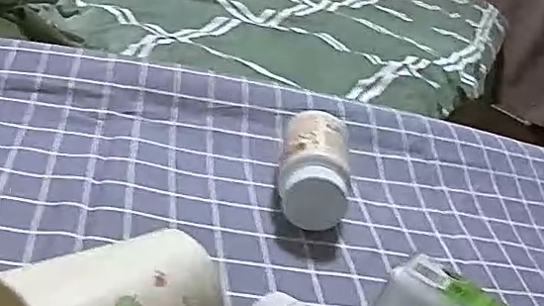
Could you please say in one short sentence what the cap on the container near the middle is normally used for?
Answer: It is used to keep the container closed.
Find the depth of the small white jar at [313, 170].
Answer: 14.0 in
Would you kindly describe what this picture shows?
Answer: A pale bottle with a white cap sits on a bluish-grey checked cloth, with other containers partly visible at the bottom and a green fabric with white lines behind.
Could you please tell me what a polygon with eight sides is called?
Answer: An octagon
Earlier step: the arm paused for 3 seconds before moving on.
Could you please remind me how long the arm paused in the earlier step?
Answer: 3 seconds
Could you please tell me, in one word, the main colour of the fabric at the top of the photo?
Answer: Green
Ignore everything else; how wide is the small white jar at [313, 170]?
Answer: 1.8 in
